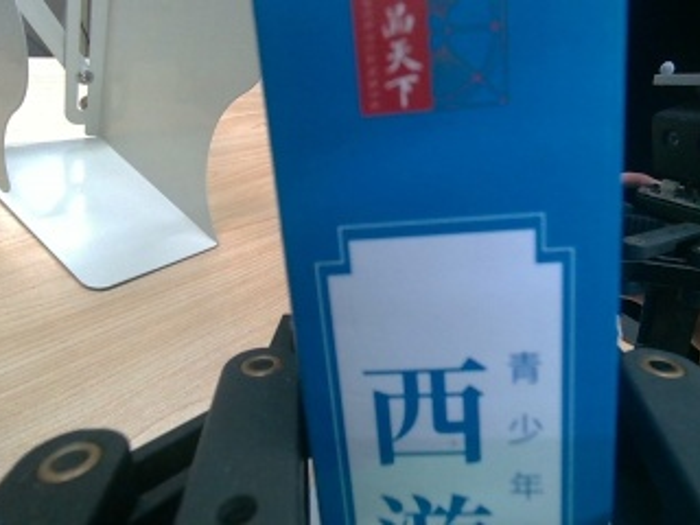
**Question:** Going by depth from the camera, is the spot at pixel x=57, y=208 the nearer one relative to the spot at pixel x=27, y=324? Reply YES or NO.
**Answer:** NO

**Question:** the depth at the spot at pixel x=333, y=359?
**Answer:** Around 61 mm.

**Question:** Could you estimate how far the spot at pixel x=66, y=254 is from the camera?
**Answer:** Depth: 273 mm.

